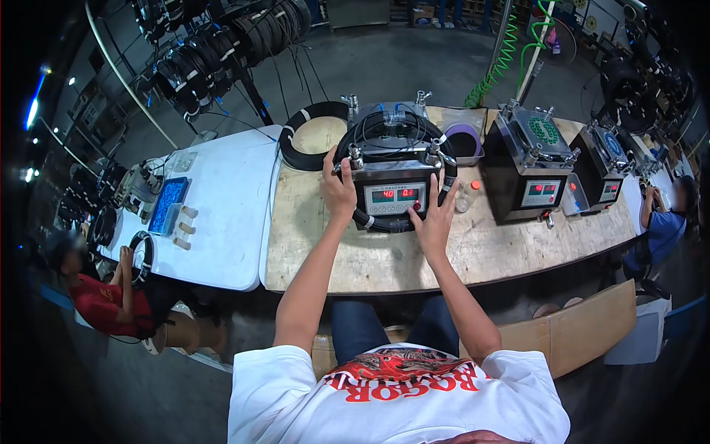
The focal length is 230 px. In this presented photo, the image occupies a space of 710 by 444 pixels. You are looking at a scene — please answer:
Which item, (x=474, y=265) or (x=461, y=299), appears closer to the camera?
(x=461, y=299)

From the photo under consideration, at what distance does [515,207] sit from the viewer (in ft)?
1.862

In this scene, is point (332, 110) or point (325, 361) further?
point (332, 110)

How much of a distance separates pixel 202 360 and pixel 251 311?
73.6cm

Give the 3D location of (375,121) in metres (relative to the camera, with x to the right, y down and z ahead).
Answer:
(0.012, -0.180, 0.456)

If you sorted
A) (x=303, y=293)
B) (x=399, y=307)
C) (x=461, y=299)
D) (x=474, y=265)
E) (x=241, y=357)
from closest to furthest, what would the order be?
(x=241, y=357) < (x=303, y=293) < (x=461, y=299) < (x=474, y=265) < (x=399, y=307)

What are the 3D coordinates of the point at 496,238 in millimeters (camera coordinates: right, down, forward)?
(402, 99, 643)

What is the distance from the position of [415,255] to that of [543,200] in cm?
44.5

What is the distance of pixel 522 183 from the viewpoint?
53.2cm

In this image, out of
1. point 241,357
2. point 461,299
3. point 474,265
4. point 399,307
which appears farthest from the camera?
point 399,307

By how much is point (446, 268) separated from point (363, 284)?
0.834 ft

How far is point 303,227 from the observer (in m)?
0.707

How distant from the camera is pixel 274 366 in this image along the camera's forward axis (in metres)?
0.231

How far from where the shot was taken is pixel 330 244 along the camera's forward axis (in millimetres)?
452

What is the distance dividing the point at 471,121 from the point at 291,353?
0.801m

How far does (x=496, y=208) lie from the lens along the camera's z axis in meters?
0.672

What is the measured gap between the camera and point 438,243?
48.5 centimetres

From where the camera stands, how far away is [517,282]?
3.714 feet

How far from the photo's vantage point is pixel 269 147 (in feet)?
2.960

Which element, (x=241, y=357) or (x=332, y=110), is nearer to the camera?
(x=241, y=357)

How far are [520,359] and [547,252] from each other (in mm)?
506

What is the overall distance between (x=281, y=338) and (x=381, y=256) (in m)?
0.399

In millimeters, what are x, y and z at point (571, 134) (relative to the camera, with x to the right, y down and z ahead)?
(1057, -384, 793)
